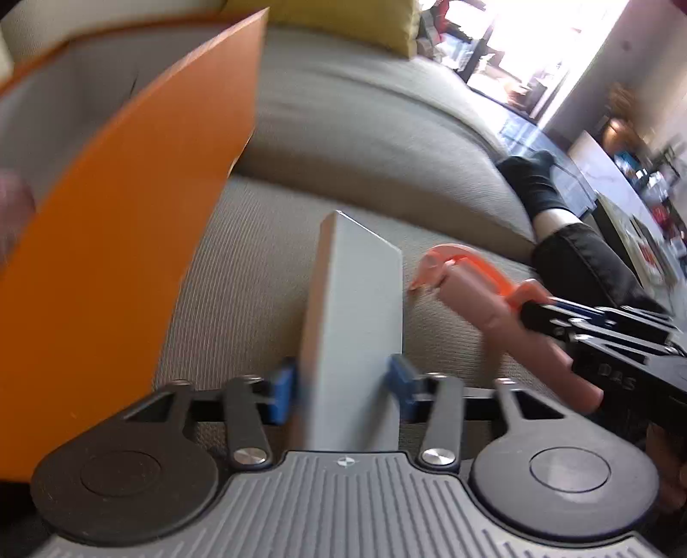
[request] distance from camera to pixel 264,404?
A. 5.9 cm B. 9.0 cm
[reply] B
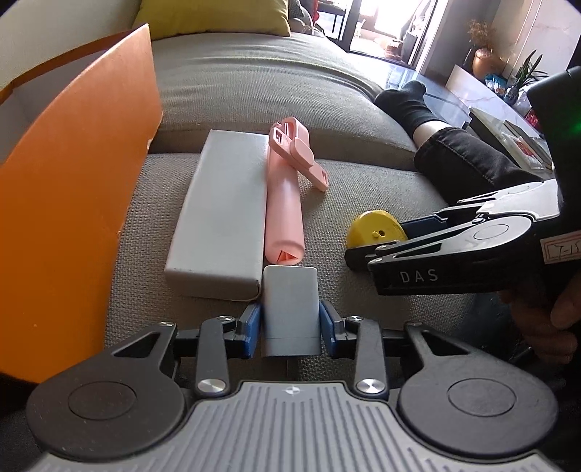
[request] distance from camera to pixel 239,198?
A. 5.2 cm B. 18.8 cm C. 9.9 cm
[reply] B
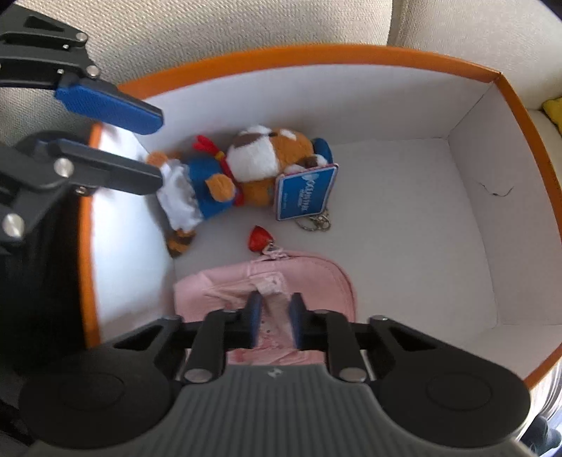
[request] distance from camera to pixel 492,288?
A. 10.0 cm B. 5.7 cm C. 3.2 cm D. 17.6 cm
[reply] D
